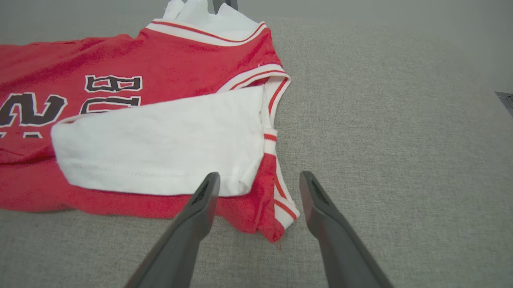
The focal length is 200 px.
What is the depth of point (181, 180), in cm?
12.4
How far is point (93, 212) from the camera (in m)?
0.132
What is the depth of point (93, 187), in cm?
12.4
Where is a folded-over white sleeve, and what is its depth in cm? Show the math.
Location: (146, 149)
Edges: (155, 103), (170, 194)
Apparent size = √((170 - 155)² + (194 - 103)²) = 92 px
Real size ≈ 6.2 cm
Distance = focal length × real size / apparent size = 200 × 6.2 / 92 = 13.5 cm
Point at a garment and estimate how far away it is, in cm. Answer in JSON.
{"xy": [68, 78], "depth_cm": 19.5}
